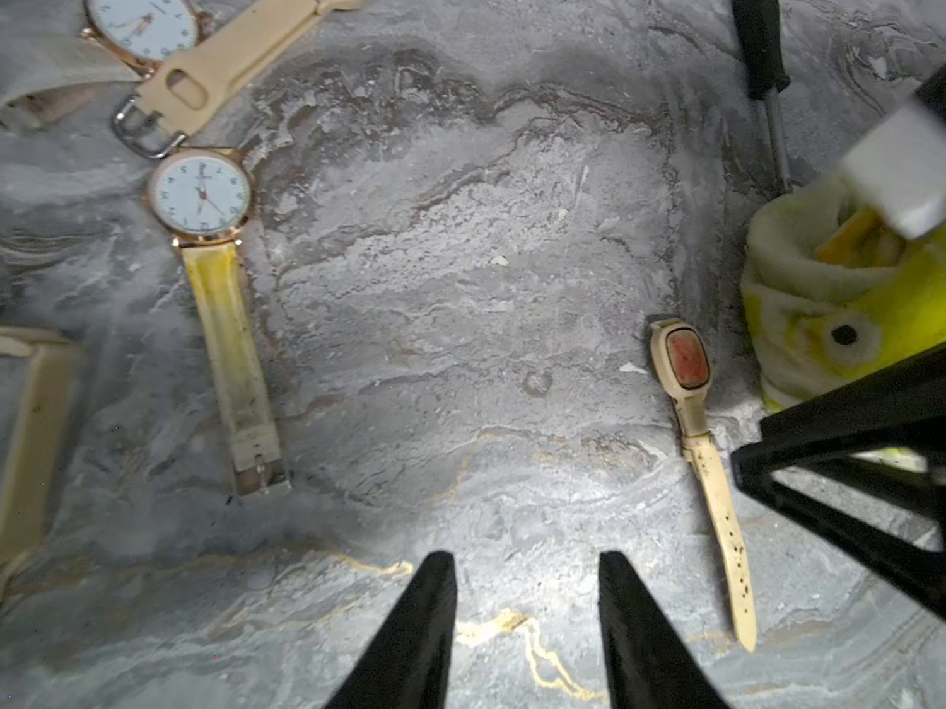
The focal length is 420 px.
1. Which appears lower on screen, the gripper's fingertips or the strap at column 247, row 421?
the gripper's fingertips
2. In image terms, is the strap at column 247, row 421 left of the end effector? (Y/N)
Y
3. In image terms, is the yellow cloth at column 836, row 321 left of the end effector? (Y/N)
N
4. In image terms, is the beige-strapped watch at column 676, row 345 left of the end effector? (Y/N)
N
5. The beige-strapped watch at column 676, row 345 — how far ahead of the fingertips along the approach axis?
12 cm
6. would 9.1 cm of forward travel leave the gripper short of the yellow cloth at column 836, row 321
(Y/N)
Y
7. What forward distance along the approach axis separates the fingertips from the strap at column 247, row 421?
5 cm
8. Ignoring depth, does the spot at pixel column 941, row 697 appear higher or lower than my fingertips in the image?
lower
